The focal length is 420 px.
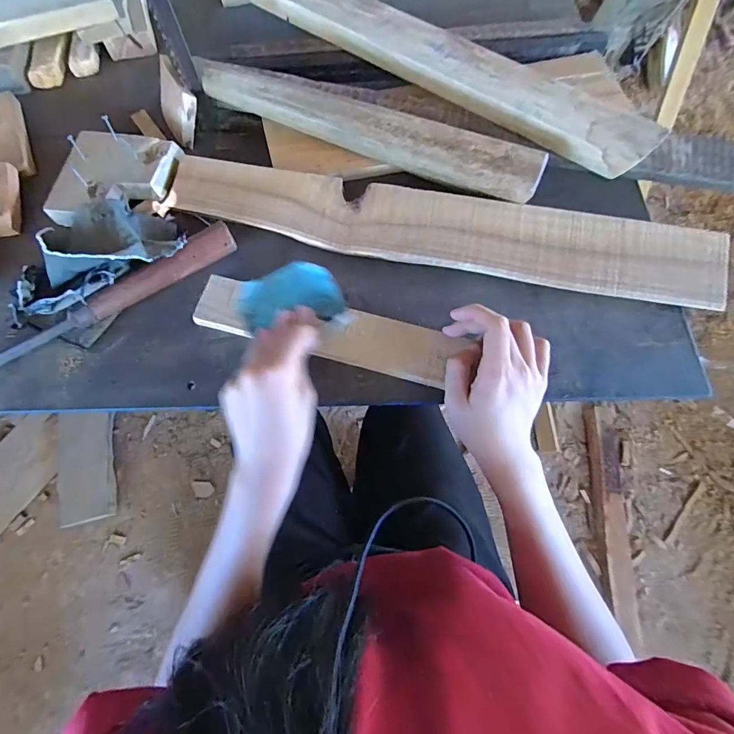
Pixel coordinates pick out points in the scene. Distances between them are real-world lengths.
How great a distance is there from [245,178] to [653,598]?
1246 mm

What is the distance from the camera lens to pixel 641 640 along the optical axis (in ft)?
3.38

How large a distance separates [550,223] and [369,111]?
20.2 cm

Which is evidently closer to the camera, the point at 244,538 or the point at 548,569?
the point at 244,538

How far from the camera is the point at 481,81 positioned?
16.22 inches

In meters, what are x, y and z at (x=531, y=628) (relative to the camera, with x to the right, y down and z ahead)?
(0.098, 0.160, 0.283)

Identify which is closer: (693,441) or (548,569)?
(548,569)

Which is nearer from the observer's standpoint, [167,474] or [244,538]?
[244,538]

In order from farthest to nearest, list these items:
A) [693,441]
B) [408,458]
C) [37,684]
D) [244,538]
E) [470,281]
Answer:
1. [693,441]
2. [37,684]
3. [408,458]
4. [470,281]
5. [244,538]

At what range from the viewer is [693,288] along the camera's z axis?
0.41 meters

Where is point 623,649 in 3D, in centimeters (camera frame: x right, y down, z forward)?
(19.7, 21.9, 37.0)

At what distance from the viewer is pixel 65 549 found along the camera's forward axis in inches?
37.67

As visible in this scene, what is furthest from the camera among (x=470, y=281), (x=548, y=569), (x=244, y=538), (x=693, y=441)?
(x=693, y=441)

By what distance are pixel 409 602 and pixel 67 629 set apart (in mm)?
1038

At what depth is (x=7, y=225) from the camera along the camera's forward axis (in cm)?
37.7

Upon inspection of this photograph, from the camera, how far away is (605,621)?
372 mm

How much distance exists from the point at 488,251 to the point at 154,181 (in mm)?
331

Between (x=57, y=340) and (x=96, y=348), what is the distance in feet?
0.13

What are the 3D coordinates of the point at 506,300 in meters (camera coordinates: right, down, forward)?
(0.124, -0.064, 0.395)

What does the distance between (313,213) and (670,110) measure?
1205 millimetres

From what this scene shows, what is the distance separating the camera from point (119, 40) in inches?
17.83

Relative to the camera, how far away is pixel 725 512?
1158mm

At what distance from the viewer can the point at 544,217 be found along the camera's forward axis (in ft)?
1.33
